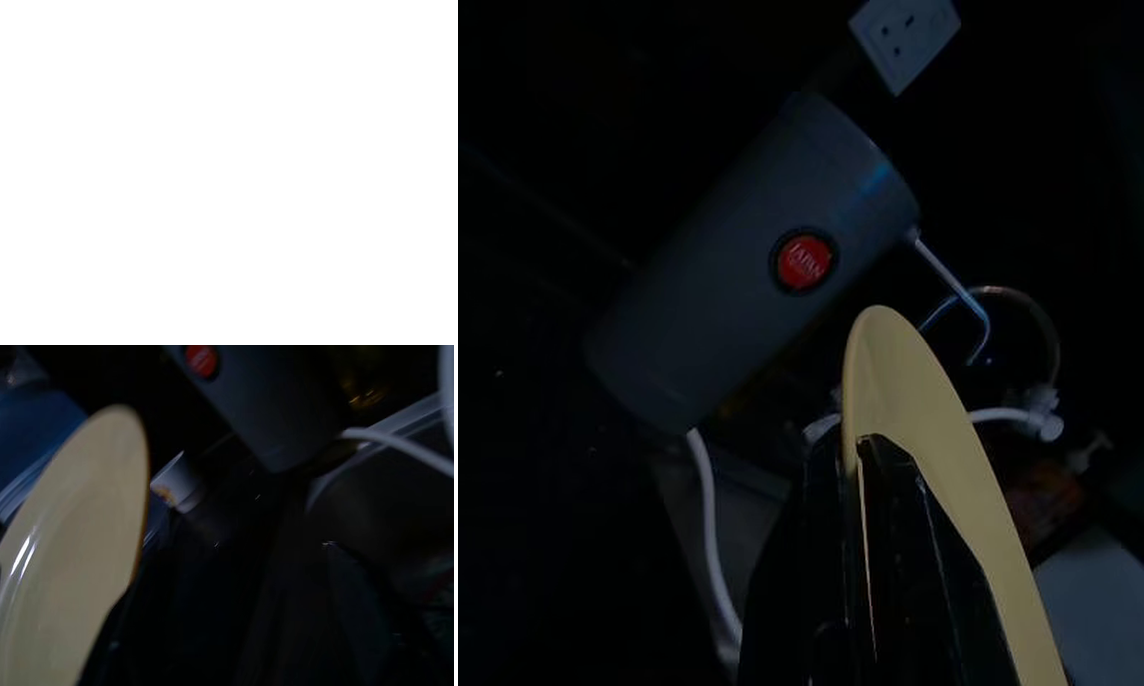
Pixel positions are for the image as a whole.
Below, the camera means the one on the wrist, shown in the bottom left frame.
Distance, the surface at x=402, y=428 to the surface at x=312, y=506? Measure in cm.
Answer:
They're about 12 centimetres apart.
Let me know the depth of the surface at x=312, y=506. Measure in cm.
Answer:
That's 34 centimetres.
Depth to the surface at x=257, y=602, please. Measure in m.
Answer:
It's 0.23 metres away.
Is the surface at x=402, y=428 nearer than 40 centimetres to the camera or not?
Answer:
yes
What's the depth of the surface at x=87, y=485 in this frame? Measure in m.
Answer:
It's 0.23 metres away.
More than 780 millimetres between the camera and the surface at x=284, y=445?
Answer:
no
